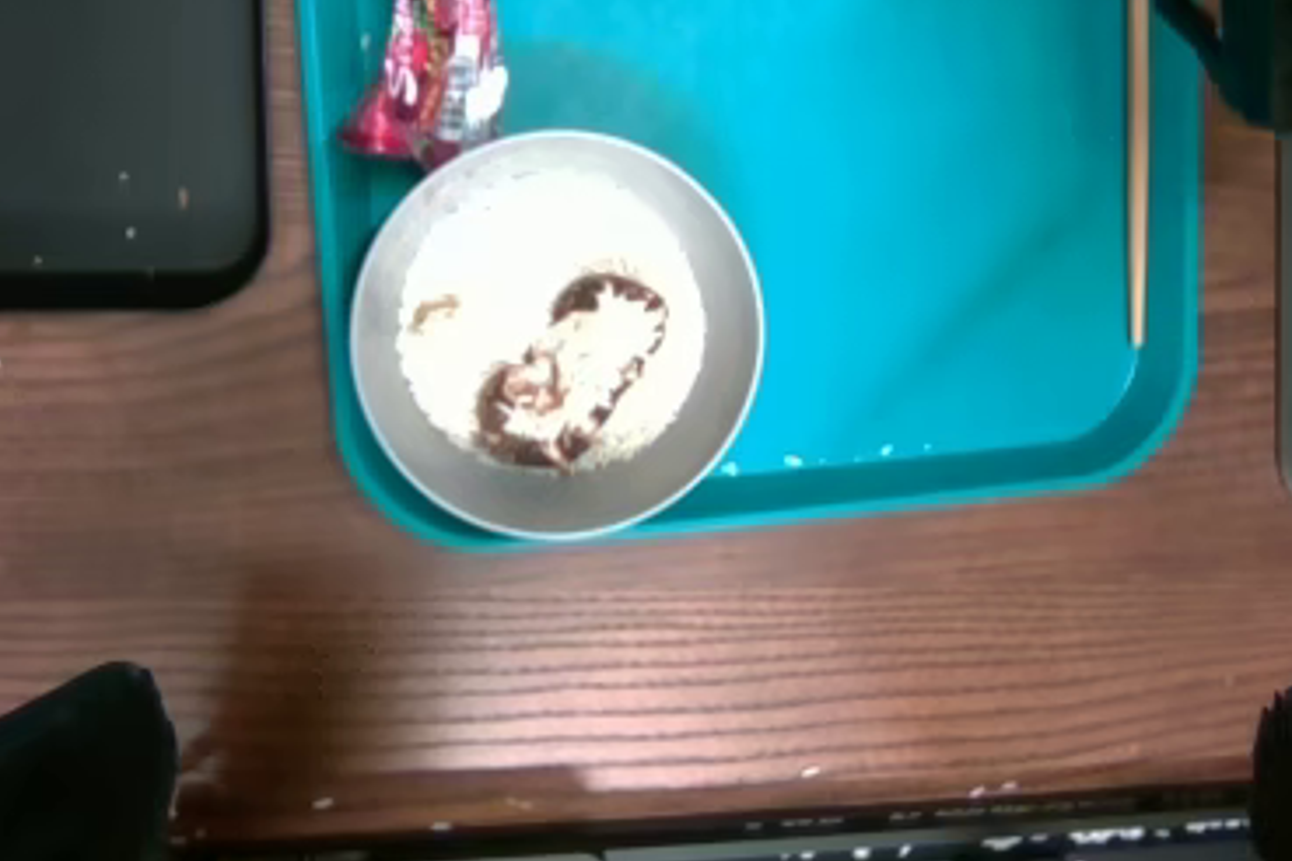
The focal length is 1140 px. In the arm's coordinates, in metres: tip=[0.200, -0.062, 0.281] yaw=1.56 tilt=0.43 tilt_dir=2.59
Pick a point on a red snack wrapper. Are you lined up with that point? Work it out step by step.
Red snack wrapper: at (428, 110)
Spot straight below the gripper: (516, 359)
Offset right in the picture ~ -0.026 m
Offset up in the picture ~ 0.074 m
Picture right, in the arm's axes = (cos(yaw), sin(yaw)) = (cos(1.56), sin(1.56)) = (0.011, 1.000)
Picture up, in the arm's axes = (-sin(yaw), cos(yaw)) = (-1.000, 0.011)
Move = offset right * picture right + offset up * picture up = -0.026 * (0.011, 1.000) + 0.074 * (-1.000, 0.011) = (-0.074, -0.025) m
Target = tip + move = (0.200, -0.062) + (-0.074, -0.025) = (0.126, -0.087) m
Length of the move = sqrt((-0.074)**2 + (-0.025)**2) = 0.078 m
Lined up (within 0.02 m)? 0.078 >= 0.02, so no
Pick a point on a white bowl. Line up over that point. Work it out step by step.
White bowl: at (509, 498)
Spot straight below the gripper: (516, 359)
Offset right in the picture ~ -0.003 m
Offset up in the picture ~ -0.042 m
Picture right, in the arm's axes = (cos(yaw), sin(yaw)) = (cos(1.56), sin(1.56)) = (0.011, 1.000)
Picture up, in the arm's axes = (-sin(yaw), cos(yaw)) = (-1.000, 0.011)
Move = offset right * picture right + offset up * picture up = -0.003 * (0.011, 1.000) + (-0.042) * (-1.000, 0.011) = (0.042, -0.003) m
Target = tip + move = (0.200, -0.062) + (0.042, -0.003) = (0.242, -0.065) m
Length of the move = sqrt(0.042**2 + (-0.003)**2) = 0.042 m
Lined up before the move (within 0.02 m)? 0.042 >= 0.02, so no
